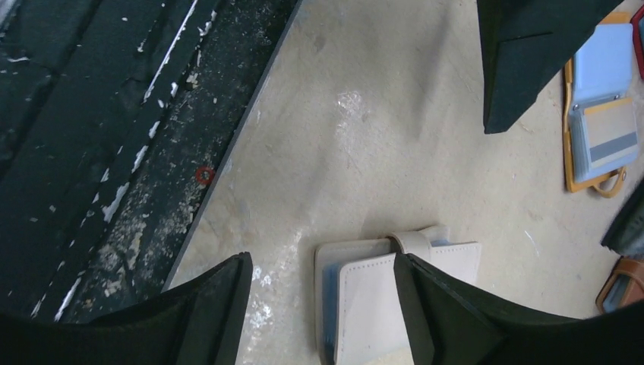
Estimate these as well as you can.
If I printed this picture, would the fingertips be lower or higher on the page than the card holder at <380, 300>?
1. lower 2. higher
2.
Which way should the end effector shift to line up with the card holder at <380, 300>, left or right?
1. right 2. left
1.
